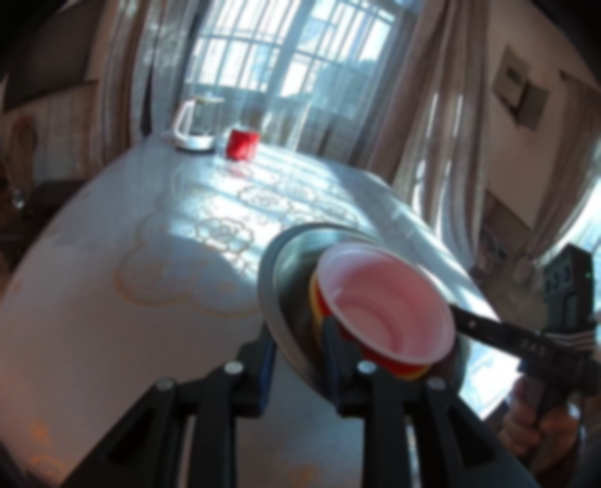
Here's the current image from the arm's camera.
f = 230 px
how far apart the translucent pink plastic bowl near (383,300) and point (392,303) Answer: Estimated: 0.8 cm.
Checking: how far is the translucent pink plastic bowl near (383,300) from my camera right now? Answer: The translucent pink plastic bowl near (383,300) sits about 18.7 cm away.
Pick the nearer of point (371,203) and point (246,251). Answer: Point (246,251) is the nearer one.
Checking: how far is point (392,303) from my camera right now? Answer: 18.6 cm.
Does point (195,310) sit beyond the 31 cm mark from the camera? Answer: no
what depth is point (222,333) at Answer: Roughly 22.1 cm.
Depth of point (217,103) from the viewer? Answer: 52.5 cm, roughly.
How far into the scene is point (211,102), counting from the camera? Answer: Close to 50.6 cm.
